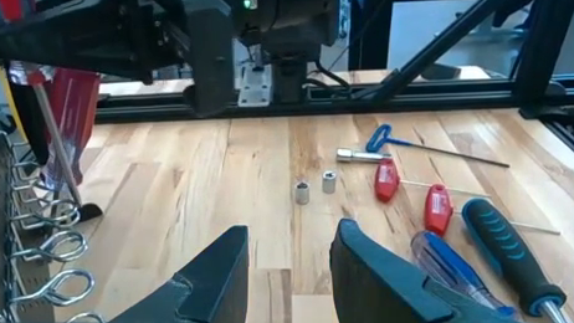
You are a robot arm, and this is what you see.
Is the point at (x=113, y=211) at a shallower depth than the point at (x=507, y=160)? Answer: yep
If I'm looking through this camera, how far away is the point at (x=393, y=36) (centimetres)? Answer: 116.0 cm
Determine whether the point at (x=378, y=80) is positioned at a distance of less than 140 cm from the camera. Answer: yep
